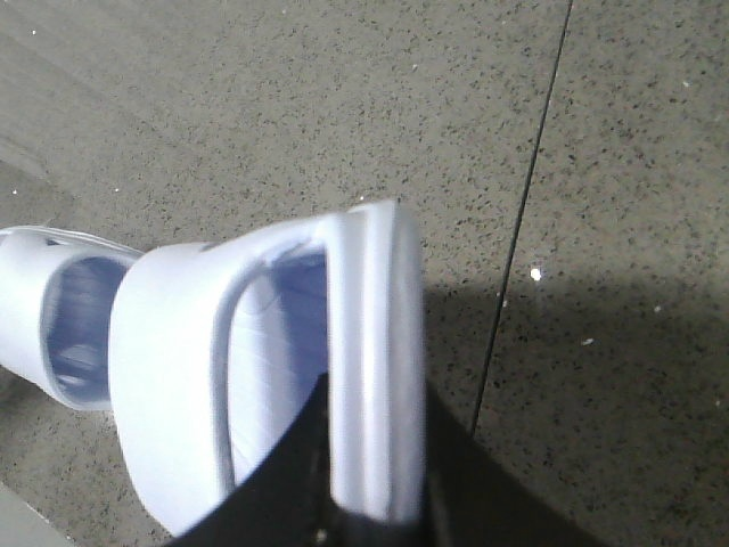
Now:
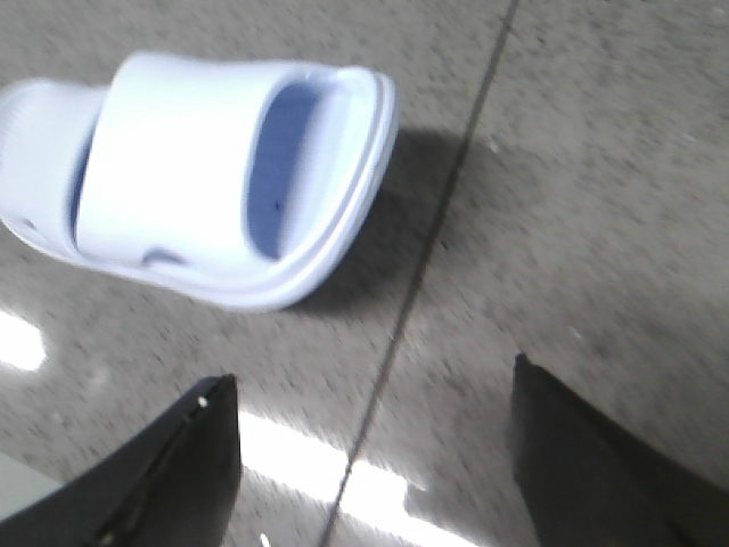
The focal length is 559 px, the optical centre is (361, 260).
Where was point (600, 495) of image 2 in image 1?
on the gripper
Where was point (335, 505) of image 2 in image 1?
out of view
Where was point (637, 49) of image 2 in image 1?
[684, 158]
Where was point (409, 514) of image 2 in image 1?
out of view
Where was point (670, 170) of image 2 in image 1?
out of view
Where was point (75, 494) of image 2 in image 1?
on the gripper
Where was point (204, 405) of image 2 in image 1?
on the gripper
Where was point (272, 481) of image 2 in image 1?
out of view
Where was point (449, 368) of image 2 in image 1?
hidden
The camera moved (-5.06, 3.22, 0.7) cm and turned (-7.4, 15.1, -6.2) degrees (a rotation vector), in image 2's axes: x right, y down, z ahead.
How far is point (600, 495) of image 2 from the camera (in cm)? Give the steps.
Match in image 1: it moves with the camera, so can't triangulate
Depth by eye: about 7.6 cm
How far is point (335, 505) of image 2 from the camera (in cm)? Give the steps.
Match in image 1: out of view, so can't triangulate
Depth by eye: about 24.6 cm
